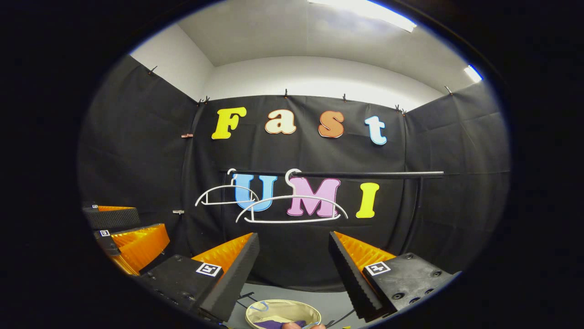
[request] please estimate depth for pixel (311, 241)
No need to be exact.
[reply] Around 0.91 m.
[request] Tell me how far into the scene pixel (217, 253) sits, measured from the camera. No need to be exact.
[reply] Looks like 0.09 m.
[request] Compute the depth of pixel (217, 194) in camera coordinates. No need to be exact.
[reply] Estimated at 0.98 m.
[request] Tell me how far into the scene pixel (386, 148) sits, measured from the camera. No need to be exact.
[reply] Its depth is about 1.02 m.
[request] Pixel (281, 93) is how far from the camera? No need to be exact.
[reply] Pixel (281, 93) sits about 1.16 m away.
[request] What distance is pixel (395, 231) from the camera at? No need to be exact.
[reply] It's 0.84 m away.
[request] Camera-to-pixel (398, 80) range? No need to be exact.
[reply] That's 1.46 m.
